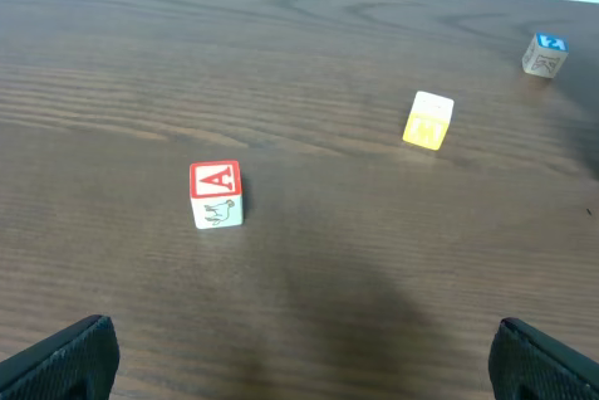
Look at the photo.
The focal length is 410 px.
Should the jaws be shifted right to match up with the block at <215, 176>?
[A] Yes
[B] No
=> B
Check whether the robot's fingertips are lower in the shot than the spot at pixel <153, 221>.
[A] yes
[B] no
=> A
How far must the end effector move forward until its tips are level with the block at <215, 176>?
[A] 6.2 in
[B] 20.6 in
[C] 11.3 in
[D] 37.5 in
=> A
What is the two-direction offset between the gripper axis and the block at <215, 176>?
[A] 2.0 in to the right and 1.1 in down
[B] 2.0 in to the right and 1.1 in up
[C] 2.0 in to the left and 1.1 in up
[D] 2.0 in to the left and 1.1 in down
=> D
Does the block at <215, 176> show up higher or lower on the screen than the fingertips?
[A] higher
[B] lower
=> A
